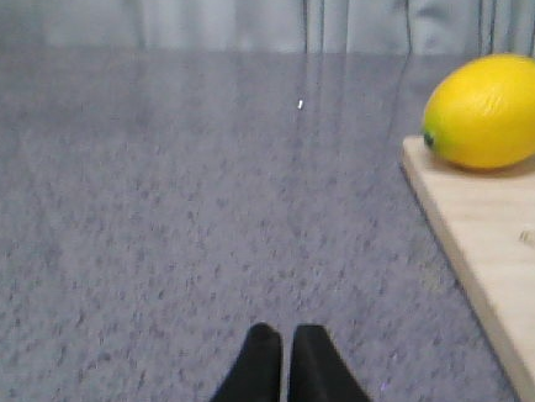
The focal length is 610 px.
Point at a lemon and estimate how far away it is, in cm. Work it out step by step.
Location: (493, 112)
Endpoints: (493, 56), (493, 168)
Span in pixels = 168 − 56 = 112 px
Actual span ≈ 6.6 cm
Distance from the camera = focal length × actual span ÷ span in pixels = 610 × 6.6 ÷ 112 = 35.9 cm
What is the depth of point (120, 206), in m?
0.355
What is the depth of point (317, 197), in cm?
37.1
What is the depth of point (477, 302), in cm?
26.7
